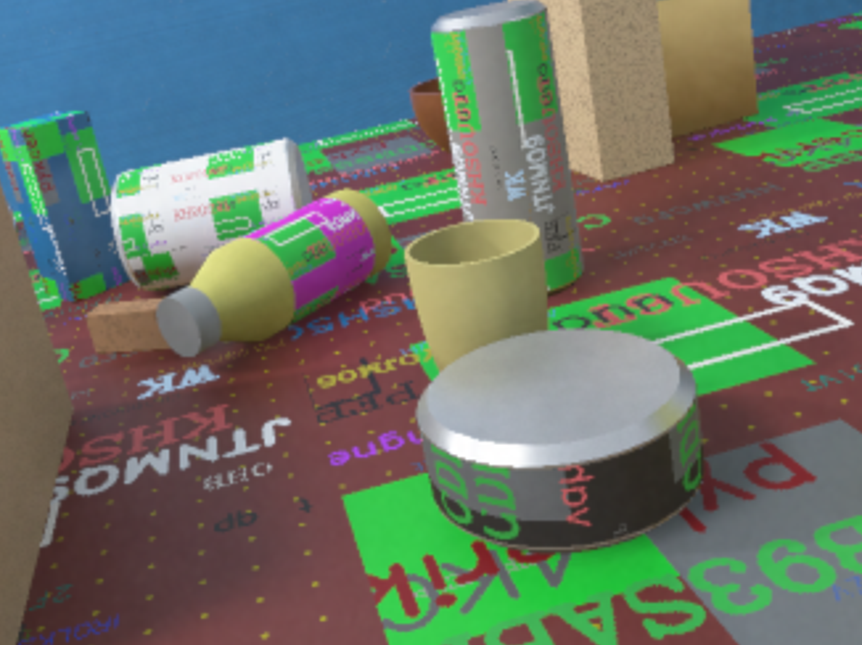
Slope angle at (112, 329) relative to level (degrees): 89°
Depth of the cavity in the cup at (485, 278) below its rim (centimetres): 5.5 cm
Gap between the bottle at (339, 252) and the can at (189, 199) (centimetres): 1.0 cm
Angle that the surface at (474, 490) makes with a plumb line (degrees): 0°
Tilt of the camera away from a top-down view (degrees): 68°
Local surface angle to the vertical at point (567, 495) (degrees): 0°
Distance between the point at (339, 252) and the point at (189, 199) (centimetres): 11.2 cm
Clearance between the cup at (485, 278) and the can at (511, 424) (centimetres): 0.8 cm
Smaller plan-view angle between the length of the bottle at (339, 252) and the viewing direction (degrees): 40°
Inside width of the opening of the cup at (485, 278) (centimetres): 4.7 cm
